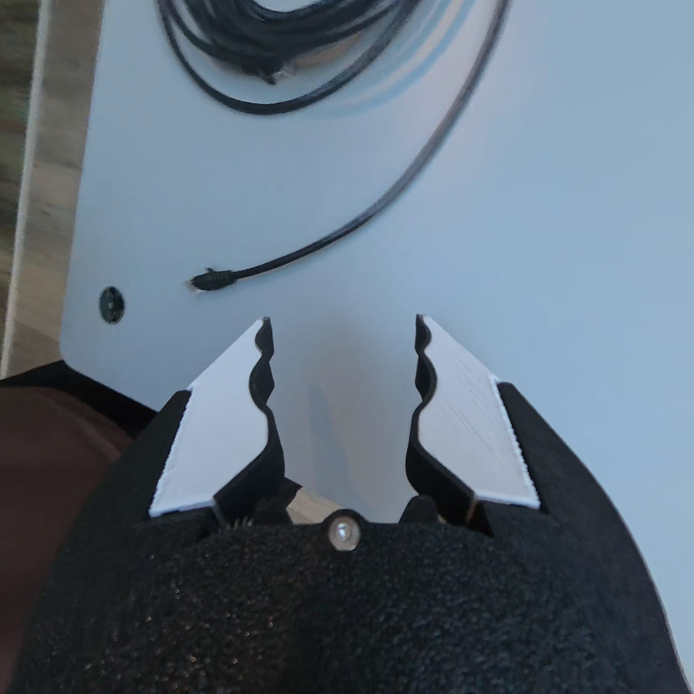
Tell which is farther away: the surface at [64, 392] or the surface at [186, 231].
the surface at [64, 392]

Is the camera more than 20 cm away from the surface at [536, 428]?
nope

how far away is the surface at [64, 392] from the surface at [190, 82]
around 33.2 cm

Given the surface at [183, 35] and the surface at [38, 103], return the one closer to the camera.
the surface at [183, 35]

